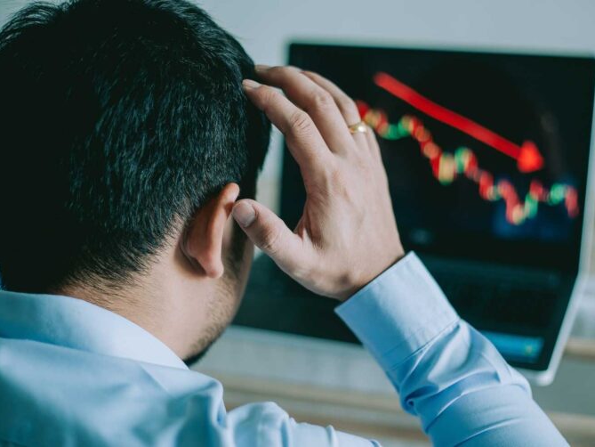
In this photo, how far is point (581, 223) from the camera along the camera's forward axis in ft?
3.49

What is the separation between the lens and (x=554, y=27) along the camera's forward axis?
1310 millimetres

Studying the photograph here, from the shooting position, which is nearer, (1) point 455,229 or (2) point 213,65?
(2) point 213,65

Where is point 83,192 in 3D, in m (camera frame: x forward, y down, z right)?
(0.47, -0.02, -0.15)

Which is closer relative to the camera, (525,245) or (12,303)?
(12,303)

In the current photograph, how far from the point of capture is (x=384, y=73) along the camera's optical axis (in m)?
1.12

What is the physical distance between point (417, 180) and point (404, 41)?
0.41 meters

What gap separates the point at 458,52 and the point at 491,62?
2.3 inches

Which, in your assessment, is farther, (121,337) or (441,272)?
(441,272)

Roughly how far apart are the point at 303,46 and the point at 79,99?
0.72 meters

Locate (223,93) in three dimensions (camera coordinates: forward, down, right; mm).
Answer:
(518, -104, -59)

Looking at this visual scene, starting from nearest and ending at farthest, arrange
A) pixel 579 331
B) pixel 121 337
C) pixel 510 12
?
pixel 121 337, pixel 579 331, pixel 510 12

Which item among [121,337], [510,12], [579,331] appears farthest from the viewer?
[510,12]

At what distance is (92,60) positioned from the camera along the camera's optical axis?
0.47m

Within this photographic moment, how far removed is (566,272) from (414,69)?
0.43 metres

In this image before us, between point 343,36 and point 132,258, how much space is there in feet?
3.47

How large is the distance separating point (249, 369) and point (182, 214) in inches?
20.6

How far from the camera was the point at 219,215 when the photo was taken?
1.63ft

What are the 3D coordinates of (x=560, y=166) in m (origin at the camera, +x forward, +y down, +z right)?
(1.06, -0.09, 0.43)

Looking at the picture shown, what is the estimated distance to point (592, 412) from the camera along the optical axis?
3.28 feet

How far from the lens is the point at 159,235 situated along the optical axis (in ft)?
1.64

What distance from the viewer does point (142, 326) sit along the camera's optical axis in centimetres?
52

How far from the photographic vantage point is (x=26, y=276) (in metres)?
0.52
